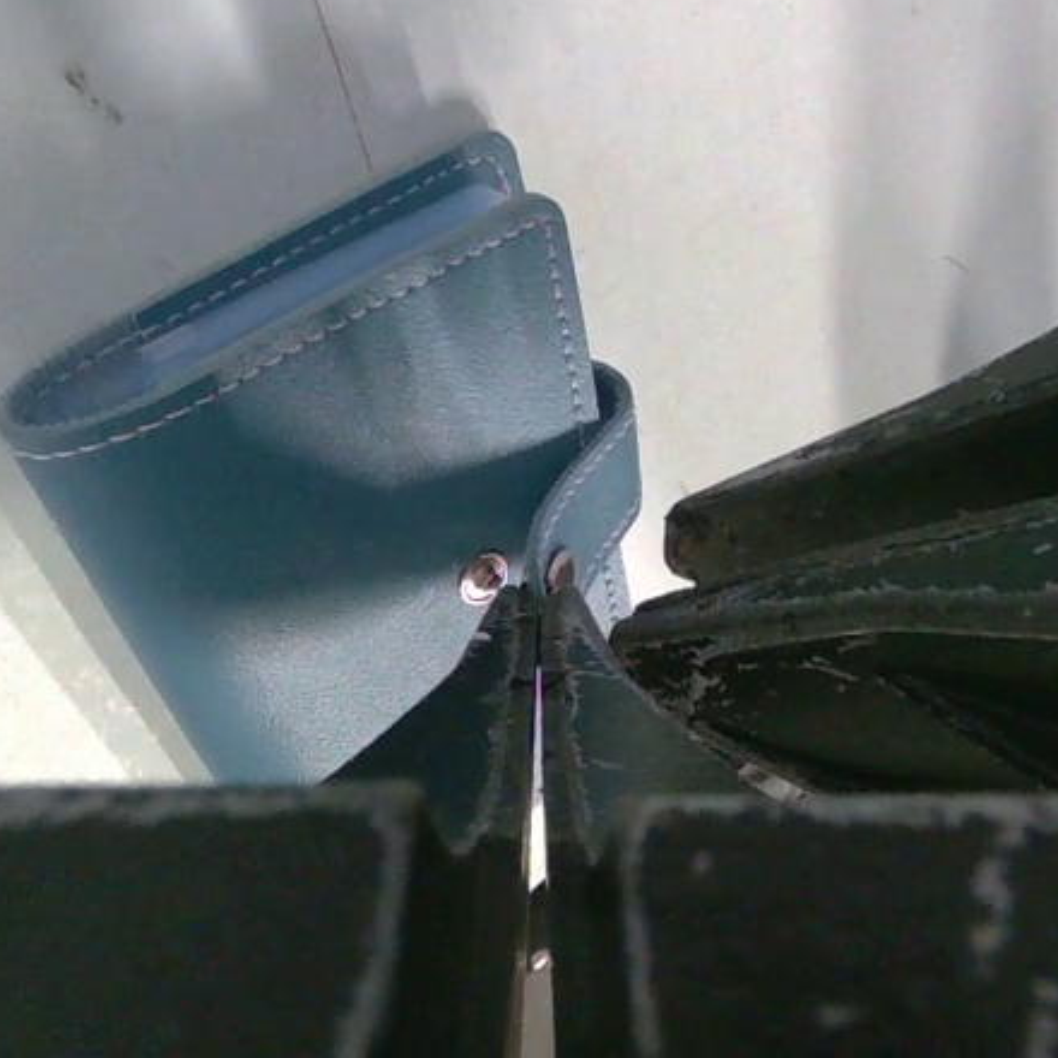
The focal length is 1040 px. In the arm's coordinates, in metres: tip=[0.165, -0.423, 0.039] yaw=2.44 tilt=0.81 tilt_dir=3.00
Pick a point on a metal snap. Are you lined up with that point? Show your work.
Metal snap: pixel (484, 575)
Going straight down, the gripper lands at: (422, 537)
Offset right in the picture ≈ -0.004 m
Offset up in the picture ≈ 0.005 m (measured parallel to the ground, though from here the point appears below the landing spot)
Picture right, in the arm's axes = (cos(yaw), sin(yaw)) = (cos(2.44), sin(2.44)) = (-0.764, 0.645)
Picture up, in the arm's axes = (-sin(yaw), cos(yaw)) = (-0.645, -0.764)
Move = offset right * picture right + offset up * picture up = -0.004 * (-0.764, 0.645) + 0.005 * (-0.645, -0.764) = (0.000, -0.006) m
Target = tip + move = (0.165, -0.423) + (0.000, -0.006) = (0.165, -0.429) m
Distance to move = sqrt(0.000^2 + (-0.006)^2) = 0.006 m
Lined up (within 0.02 m)? 0.006 < 0.02, so yes
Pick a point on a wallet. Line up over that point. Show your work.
Wallet: pixel (323, 446)
Going straight down, the gripper lands at: (422, 537)
Offset right in the picture ≈ -0.025 m
Offset up in the picture ≈ 0.031 m
Picture right, in the arm's axes = (cos(yaw), sin(yaw)) = (cos(2.44), sin(2.44)) = (-0.764, 0.645)
Picture up, in the arm's axes = (-sin(yaw), cos(yaw)) = (-0.645, -0.764)
Move = offset right * picture right + offset up * picture up = -0.025 * (-0.764, 0.645) + 0.031 * (-0.645, -0.764) = (-0.001, -0.040) m
Target = tip + move = (0.165, -0.423) + (-0.001, -0.040) = (0.164, -0.463) m
Distance to move = sqrt((-0.001)^2 + (-0.040)^2) = 0.040 m
Already lined up (within 0.02 m)? 0.040 >= 0.02, so no
